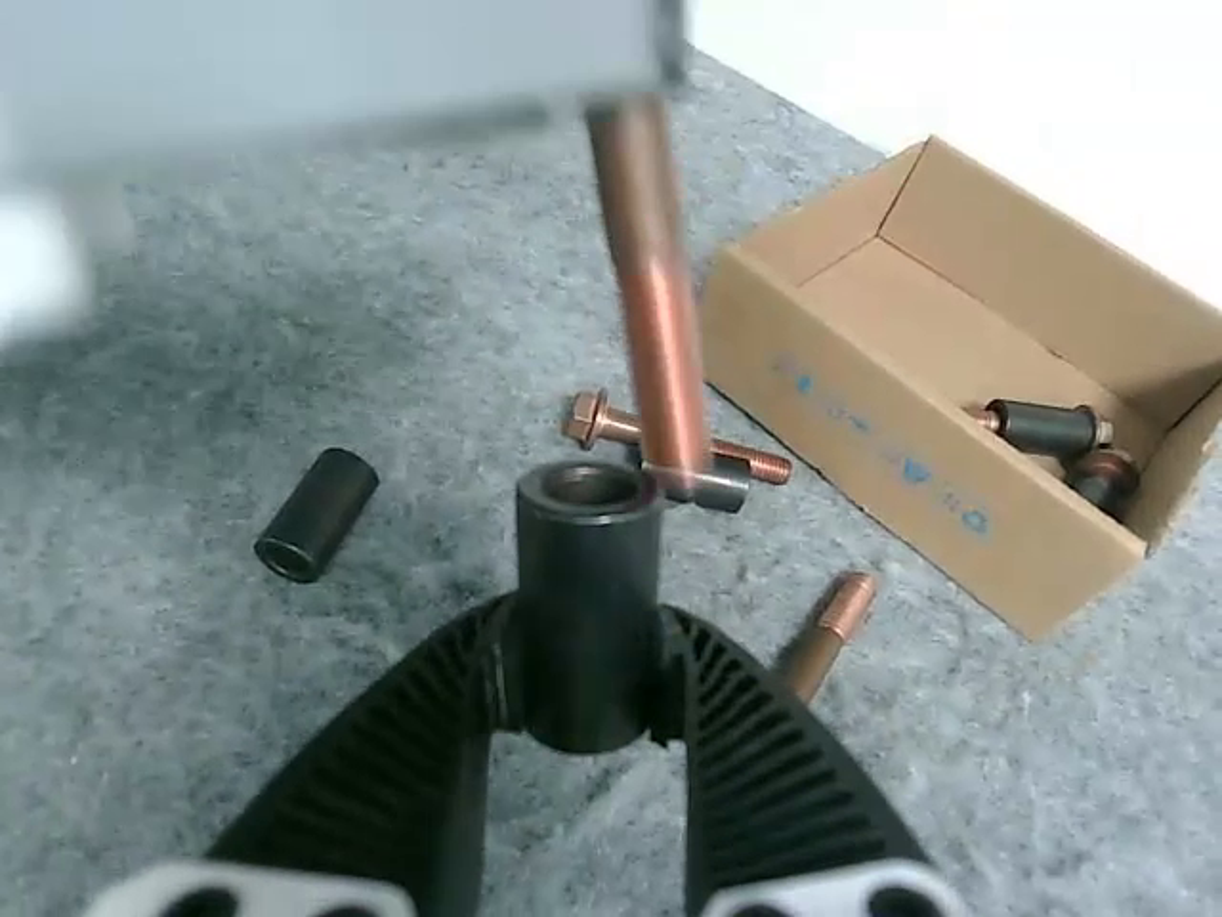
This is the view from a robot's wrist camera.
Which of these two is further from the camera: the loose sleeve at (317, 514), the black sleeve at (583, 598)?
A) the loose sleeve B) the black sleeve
A
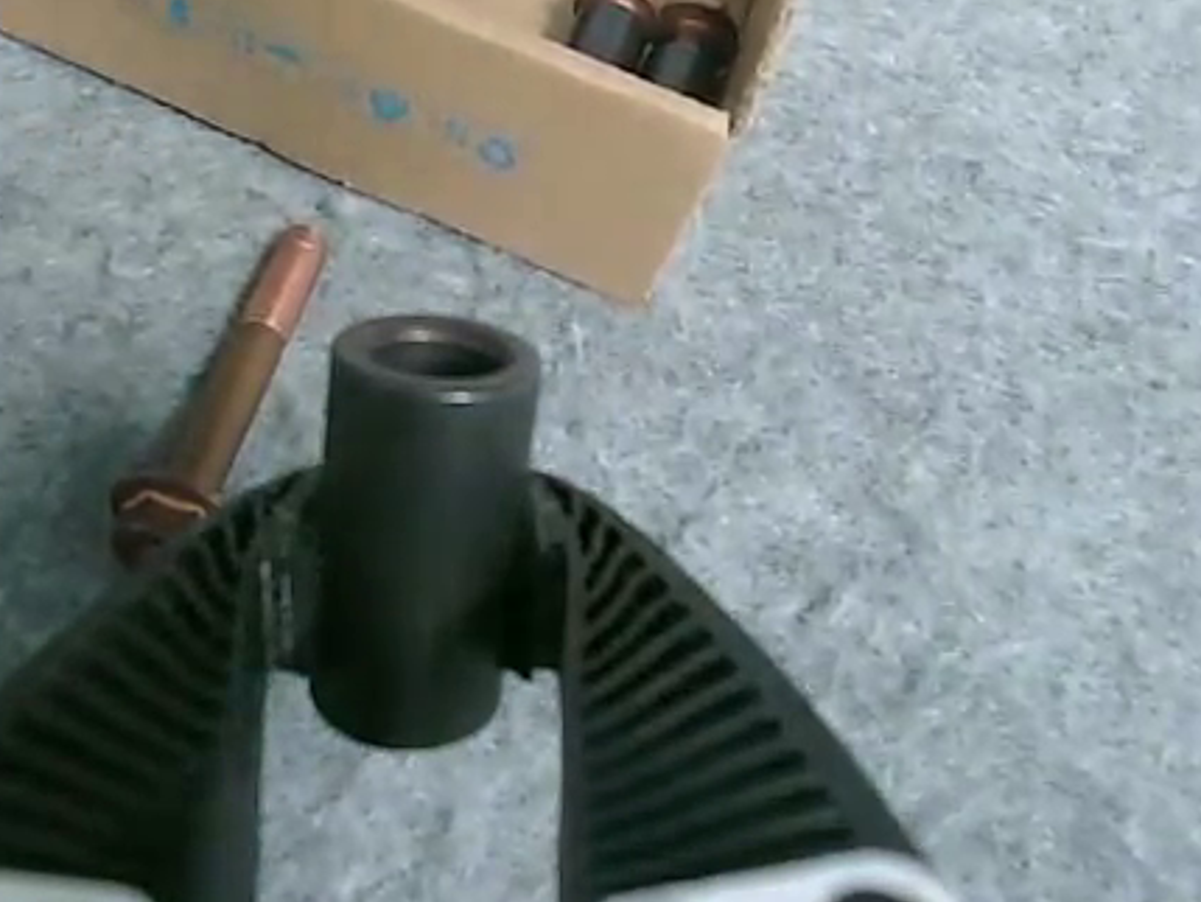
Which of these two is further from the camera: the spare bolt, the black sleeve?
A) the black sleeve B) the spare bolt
B
